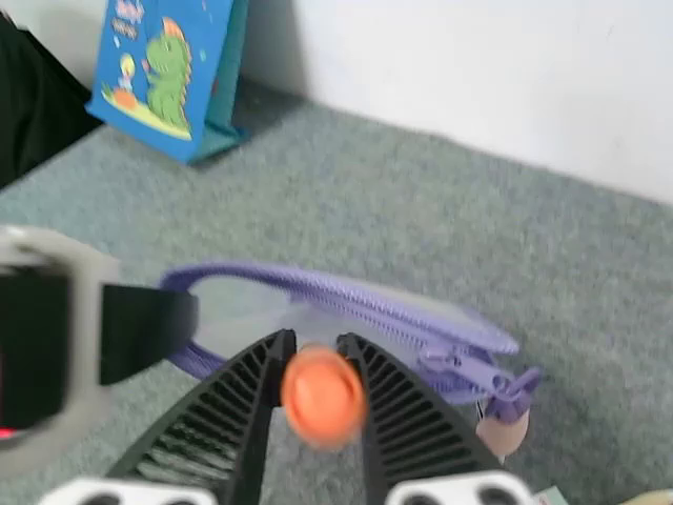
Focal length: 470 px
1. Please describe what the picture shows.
A gripper with black ribbed fingers holds a round orange object in front of a pouch with a purple zipper on a grey surface, with a blue cartoon bag standing near a white wall.
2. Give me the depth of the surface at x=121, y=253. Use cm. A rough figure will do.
43 cm.
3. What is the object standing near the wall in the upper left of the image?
A blue cartoon gift bag
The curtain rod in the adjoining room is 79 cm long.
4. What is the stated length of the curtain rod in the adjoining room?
79 cm
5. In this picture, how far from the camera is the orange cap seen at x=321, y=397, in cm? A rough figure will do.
10 cm.
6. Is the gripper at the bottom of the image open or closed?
The gripper is closed around an object.
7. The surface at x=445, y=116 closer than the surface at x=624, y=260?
Nope.
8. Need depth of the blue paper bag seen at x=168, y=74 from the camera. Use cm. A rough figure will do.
50 cm.
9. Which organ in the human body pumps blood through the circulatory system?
The heart
